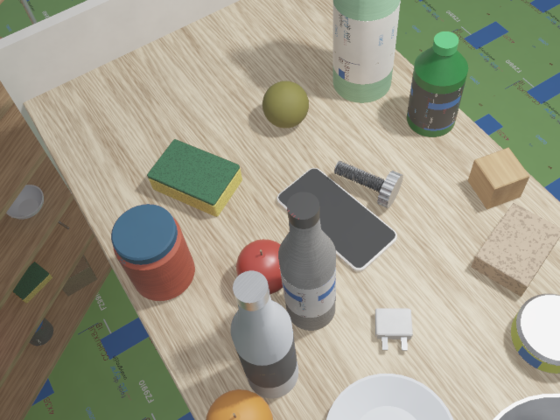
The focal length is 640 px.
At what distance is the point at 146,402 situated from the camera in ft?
5.340

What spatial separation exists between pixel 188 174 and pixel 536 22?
183.5cm

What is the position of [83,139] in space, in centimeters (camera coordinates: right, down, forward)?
(-29.1, -10.4, 94.4)

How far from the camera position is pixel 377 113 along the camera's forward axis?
930 millimetres

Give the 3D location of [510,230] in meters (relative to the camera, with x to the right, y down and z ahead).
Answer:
(0.281, 0.025, 0.778)

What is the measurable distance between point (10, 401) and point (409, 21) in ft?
5.816

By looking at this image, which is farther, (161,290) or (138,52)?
(138,52)

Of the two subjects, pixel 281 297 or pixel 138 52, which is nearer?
pixel 281 297

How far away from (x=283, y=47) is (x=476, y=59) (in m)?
1.358

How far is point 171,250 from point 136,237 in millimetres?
42

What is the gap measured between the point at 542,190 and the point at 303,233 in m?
0.410

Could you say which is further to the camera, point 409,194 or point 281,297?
point 409,194

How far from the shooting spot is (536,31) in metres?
2.220

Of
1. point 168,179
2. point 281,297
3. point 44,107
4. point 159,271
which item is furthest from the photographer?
point 44,107

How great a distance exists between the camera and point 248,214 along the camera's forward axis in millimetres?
853

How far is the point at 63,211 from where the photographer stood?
153.1 centimetres

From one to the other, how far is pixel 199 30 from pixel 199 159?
0.296m

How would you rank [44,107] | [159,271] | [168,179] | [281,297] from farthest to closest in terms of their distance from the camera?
[44,107] → [168,179] → [281,297] → [159,271]

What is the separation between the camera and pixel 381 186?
0.827 metres

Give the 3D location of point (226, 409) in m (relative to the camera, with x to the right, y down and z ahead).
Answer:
(-0.055, 0.204, 0.653)

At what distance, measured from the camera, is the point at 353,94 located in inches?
36.64

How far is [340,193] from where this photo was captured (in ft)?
2.791

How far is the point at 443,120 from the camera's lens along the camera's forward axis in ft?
2.852
